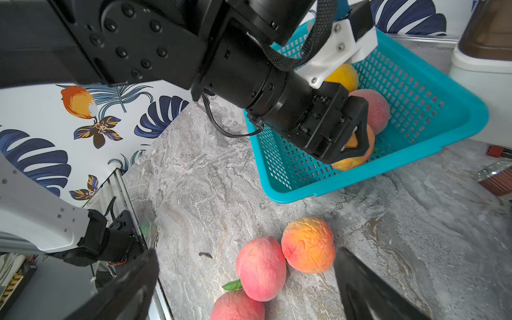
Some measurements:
What's the actual width across the orange-pink peach at pixel (307, 246)?
[A] 14 centimetres [B] 3 centimetres [C] 7 centimetres [D] 27 centimetres
[C]
